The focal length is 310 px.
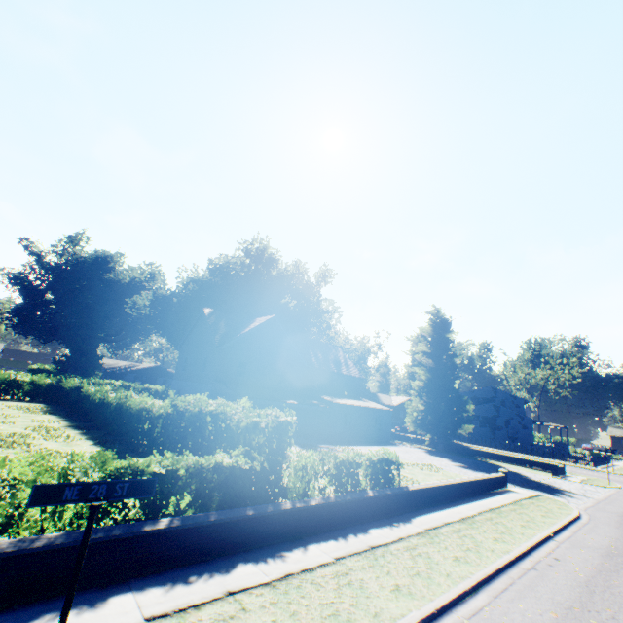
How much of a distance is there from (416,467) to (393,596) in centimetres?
1644

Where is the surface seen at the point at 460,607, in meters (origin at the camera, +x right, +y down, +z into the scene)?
(2.89, 5.73, 6.02)

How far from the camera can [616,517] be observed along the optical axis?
1452 cm

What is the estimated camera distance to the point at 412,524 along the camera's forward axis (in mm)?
9844

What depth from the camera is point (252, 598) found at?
209 inches

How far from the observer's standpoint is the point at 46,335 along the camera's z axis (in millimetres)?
59750

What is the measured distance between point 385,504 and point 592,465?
41529 millimetres

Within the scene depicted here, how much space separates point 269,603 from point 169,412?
33.0ft

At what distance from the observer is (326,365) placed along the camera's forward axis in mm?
37656

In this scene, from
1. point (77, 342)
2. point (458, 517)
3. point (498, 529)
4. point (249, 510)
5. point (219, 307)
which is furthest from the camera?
point (77, 342)

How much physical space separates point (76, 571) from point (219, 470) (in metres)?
4.95

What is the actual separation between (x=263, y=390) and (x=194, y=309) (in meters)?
22.2

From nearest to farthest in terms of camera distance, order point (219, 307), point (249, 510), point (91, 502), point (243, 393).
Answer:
point (91, 502) → point (249, 510) → point (243, 393) → point (219, 307)

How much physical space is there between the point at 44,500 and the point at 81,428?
65.9 ft

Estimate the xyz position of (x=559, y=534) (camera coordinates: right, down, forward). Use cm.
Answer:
(881, 795, 1108)

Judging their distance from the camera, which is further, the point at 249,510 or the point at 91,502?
the point at 249,510

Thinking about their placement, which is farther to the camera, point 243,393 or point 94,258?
point 94,258

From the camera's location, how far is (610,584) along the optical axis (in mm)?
7797

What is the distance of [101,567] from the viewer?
527cm

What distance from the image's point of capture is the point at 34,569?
15.5 feet

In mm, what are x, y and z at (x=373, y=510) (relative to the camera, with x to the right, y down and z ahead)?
(1980, 6376, 9977)

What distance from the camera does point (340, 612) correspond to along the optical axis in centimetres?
523

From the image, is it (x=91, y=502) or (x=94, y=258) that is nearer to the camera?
(x=91, y=502)
